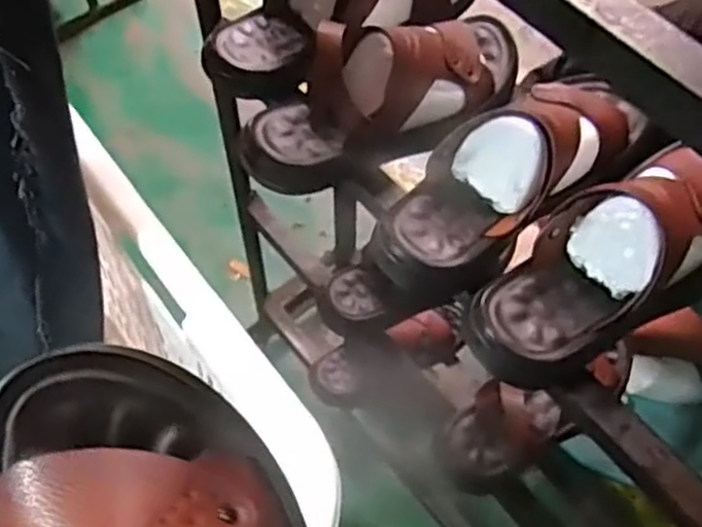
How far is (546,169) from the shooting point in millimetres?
585

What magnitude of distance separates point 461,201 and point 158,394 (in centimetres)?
40.7

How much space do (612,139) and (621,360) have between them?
0.35 m

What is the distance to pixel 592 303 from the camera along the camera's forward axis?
0.59 metres

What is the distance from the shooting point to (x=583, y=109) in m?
0.65

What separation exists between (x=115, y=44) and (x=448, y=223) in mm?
1472

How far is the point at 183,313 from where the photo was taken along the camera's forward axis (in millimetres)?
638

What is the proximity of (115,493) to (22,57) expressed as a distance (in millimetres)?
344

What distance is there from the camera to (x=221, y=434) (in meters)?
0.28

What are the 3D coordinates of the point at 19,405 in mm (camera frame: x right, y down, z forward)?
(-116, 49, 261)

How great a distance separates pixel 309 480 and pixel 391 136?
11.75 inches

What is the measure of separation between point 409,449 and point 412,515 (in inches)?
4.10

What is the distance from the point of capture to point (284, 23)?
2.463ft

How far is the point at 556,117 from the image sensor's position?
0.62 meters

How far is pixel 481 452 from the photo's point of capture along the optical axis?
84.9 cm

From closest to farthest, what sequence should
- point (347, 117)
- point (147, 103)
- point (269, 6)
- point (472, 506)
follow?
point (347, 117), point (269, 6), point (472, 506), point (147, 103)

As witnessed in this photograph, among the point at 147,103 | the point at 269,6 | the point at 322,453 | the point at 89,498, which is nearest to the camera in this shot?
the point at 89,498

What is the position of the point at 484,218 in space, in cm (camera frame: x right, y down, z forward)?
(11.2, -3.7, 62.9)

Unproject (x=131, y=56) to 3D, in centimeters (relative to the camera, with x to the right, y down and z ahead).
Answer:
(-53.8, -50.8, 182.9)

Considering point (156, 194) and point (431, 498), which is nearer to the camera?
point (431, 498)

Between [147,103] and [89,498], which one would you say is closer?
[89,498]

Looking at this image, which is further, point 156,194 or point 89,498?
point 156,194

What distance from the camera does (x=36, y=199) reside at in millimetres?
578
